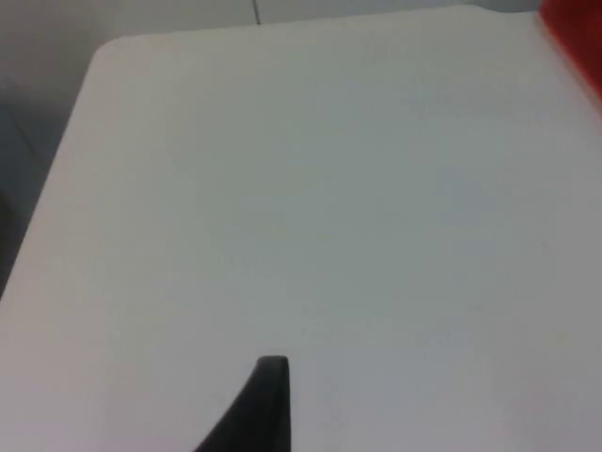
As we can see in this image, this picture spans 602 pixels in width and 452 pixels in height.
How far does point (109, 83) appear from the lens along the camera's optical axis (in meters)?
0.691

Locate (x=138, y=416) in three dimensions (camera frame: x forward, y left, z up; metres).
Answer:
(0.414, 0.118, -0.128)

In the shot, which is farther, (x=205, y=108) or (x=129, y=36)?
(x=129, y=36)

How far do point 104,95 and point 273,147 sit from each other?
9.03 inches

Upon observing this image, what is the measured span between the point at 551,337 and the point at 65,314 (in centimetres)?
38.0

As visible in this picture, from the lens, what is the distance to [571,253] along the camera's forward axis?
1.546 ft

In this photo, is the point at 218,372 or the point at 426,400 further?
the point at 218,372

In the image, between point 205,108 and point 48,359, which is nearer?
point 48,359

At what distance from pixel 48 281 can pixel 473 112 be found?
1.436 ft

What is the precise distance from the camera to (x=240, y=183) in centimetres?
56.1

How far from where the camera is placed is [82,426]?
1.356 ft

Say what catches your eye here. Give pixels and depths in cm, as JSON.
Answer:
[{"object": "tray", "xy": [574, 39], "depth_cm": 65.2}]

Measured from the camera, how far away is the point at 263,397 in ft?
0.316

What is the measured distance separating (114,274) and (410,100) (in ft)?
1.148

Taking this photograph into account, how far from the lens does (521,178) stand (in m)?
0.530

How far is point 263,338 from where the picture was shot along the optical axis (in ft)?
1.464

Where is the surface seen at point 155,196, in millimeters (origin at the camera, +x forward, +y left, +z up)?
(560, 144, 39)

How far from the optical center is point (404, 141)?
0.577 m
